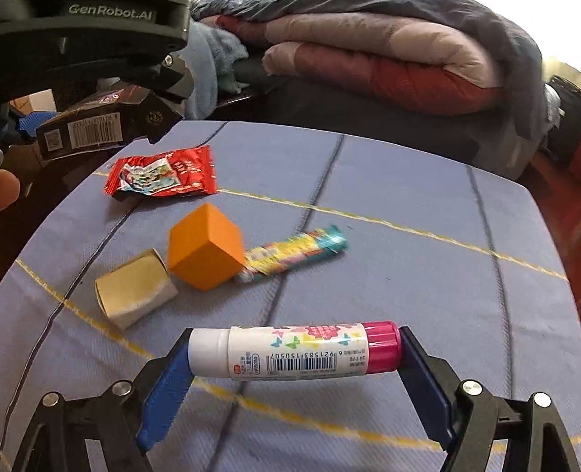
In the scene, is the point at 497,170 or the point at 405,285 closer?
the point at 405,285

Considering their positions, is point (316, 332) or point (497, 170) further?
point (497, 170)

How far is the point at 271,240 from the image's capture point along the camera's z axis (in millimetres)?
206

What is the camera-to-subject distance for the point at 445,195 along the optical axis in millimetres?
246

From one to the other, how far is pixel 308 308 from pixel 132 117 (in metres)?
0.147

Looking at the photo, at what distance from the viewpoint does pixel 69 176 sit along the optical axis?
1.359 meters

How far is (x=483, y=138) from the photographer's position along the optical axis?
13.56 inches

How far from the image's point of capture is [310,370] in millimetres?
95

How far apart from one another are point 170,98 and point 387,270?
0.171 metres

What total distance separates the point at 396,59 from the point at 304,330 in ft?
1.583

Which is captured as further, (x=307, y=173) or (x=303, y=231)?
(x=307, y=173)

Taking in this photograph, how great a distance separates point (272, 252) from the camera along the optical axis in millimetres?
183

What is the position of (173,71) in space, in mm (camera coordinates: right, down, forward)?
(-54, -78, 104)

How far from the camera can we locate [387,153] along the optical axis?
29.9 centimetres

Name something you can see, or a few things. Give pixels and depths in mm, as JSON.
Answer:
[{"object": "red snack wrapper", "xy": [162, 171], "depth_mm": 264}, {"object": "small cardboard box", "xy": [133, 289], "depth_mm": 156}, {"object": "orange cube", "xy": [205, 253], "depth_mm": 148}, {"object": "colourful candy tube", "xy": [294, 251], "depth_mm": 183}, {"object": "pack", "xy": [88, 133], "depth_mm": 113}, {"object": "pink cap", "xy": [384, 347], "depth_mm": 97}]

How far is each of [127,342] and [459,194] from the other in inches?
12.57

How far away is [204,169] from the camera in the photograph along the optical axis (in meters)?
0.267

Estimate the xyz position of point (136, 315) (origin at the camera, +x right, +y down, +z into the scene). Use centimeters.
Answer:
(-9.7, 4.8, 15.0)
